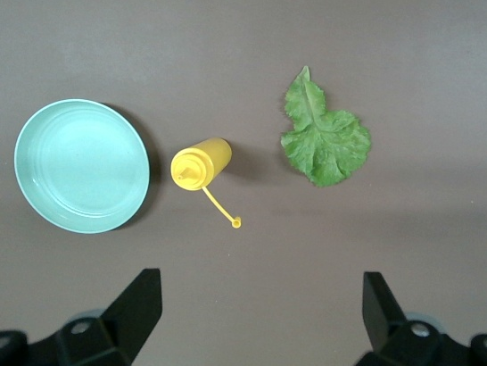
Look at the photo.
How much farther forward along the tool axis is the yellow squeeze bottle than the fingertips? The yellow squeeze bottle is 20.8 cm ahead.
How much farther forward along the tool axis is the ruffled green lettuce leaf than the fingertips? The ruffled green lettuce leaf is 34.1 cm ahead.
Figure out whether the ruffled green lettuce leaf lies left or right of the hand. I'm going with right.
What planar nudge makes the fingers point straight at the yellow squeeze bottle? 7.9 cm left and 2.4 cm up in the tool frame.
